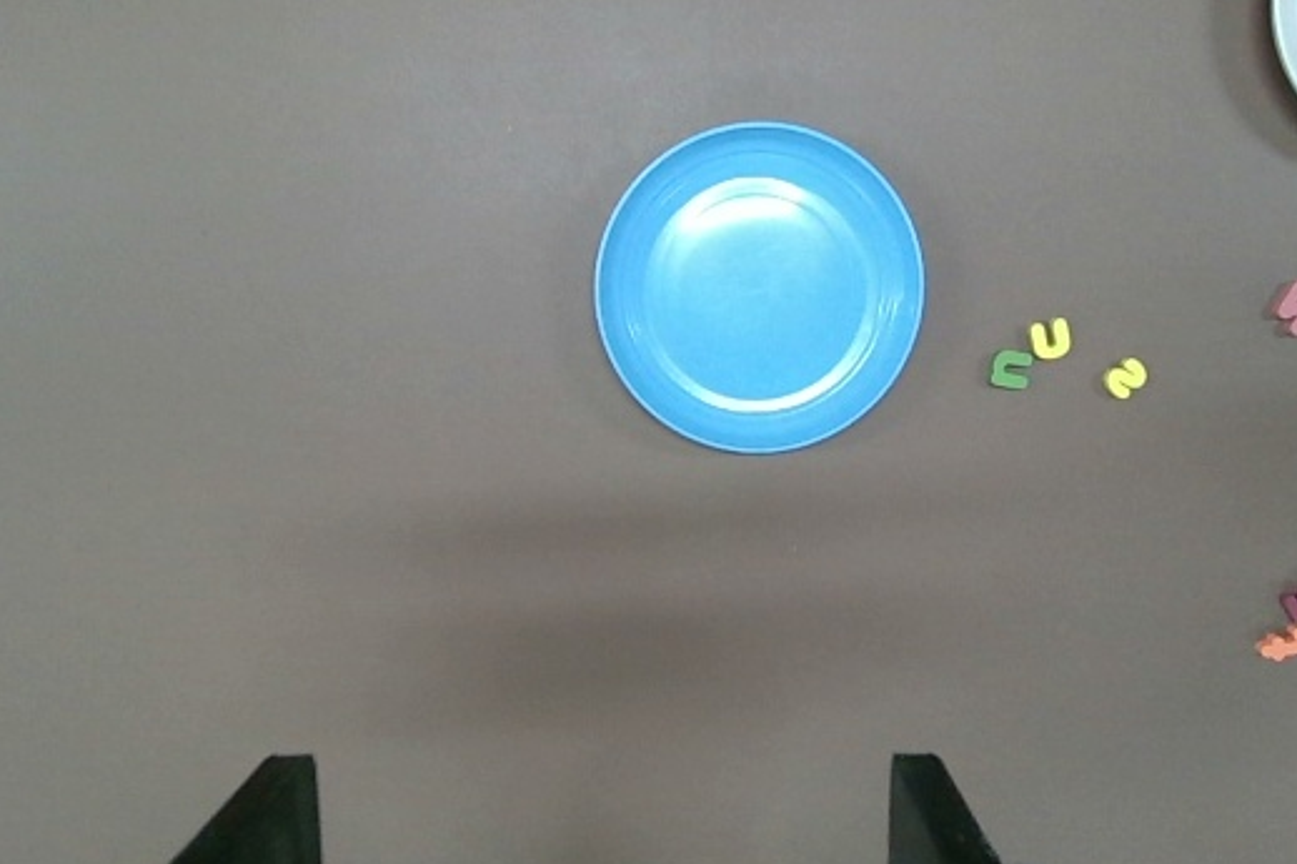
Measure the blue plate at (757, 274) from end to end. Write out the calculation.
Real size ≈ 19.6 cm
Endpoints: (761, 123), (761, 452)
Size in pixels = 452 − 123 = 329 px
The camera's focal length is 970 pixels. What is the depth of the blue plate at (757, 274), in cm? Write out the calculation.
Distance from the camera = focal length × real size / size in pixels = 970 × 19.6 / 329 = 57.8 cm
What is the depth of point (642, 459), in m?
0.62
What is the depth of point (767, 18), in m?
0.58
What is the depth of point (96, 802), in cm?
65.1
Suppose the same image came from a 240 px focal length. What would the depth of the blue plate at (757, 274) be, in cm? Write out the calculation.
Distance from the camera = focal length × real size / size in pixels = 240 × 19.6 / 329 = 14.3 cm
